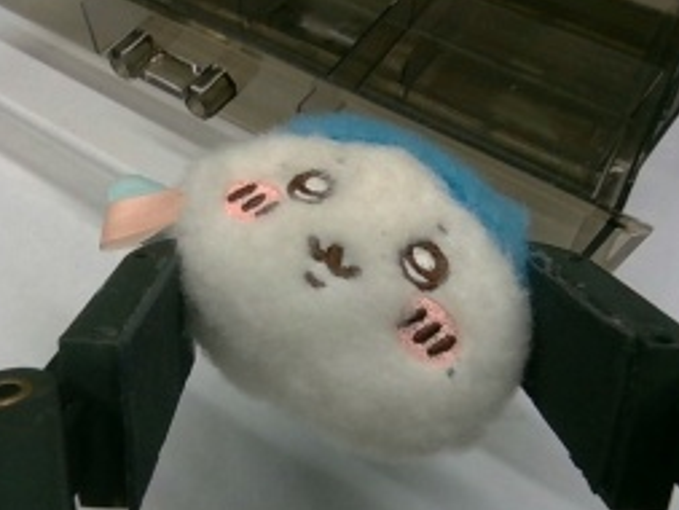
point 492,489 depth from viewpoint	143mm
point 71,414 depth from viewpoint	63mm
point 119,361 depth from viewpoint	62mm
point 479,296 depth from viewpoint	79mm
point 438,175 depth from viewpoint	83mm
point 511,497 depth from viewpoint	143mm
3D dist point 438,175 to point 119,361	49mm
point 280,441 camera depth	143mm
